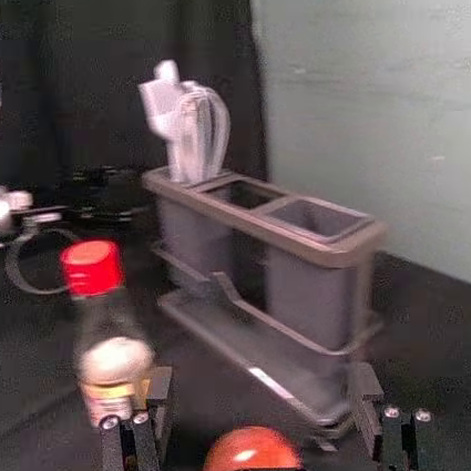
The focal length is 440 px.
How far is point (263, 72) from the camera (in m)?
1.038
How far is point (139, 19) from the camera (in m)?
0.909
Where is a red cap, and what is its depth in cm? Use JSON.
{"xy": [93, 272], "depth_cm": 25.3}
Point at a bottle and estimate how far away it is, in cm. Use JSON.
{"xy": [113, 352], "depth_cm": 26.6}
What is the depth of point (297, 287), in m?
0.315
